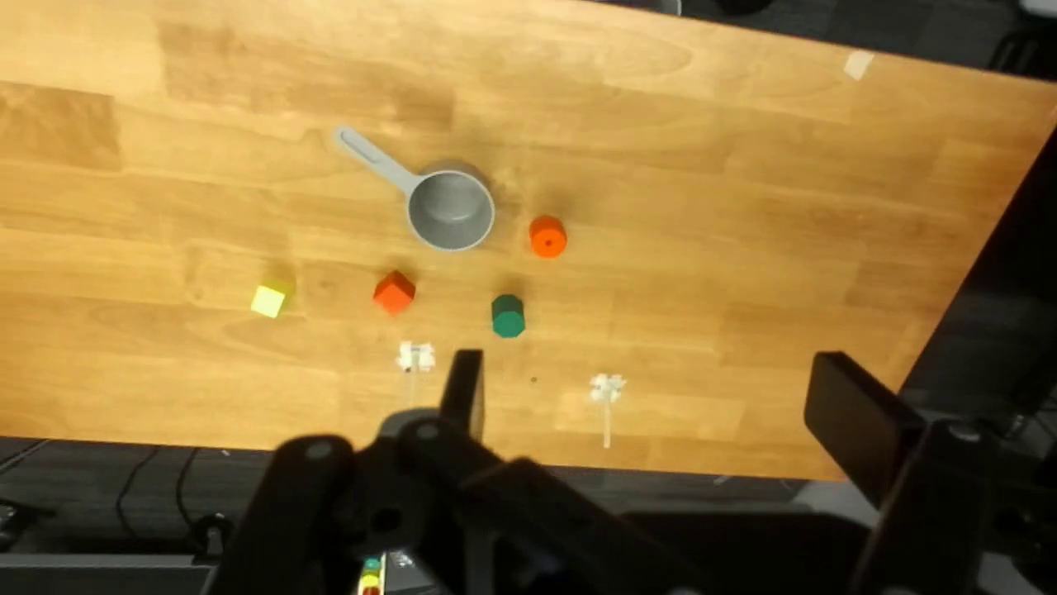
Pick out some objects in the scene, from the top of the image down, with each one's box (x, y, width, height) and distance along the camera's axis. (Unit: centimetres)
- gray measuring cup: [335, 126, 160, 125]; 65.0 cm
- orange cylinder block: [529, 216, 38, 43]; 63.6 cm
- yellow cube: [250, 286, 36, 32]; 66.1 cm
- green hexagonal block: [492, 294, 33, 44]; 68.4 cm

